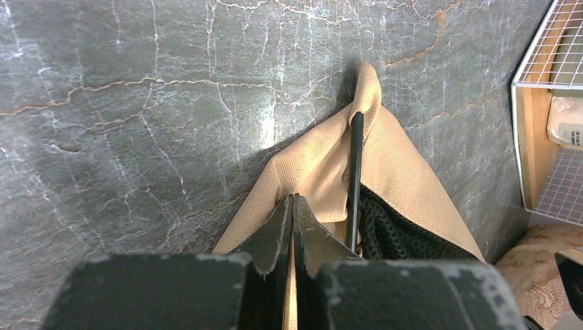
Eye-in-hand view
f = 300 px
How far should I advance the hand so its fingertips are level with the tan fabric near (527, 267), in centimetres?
6.8 centimetres
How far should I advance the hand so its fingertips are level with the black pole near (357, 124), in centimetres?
3.6 centimetres
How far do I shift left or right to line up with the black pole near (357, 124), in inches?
right by 1.3 inches
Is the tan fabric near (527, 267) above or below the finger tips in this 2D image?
below
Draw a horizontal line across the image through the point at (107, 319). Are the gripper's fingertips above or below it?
above
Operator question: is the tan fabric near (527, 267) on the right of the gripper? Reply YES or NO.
YES
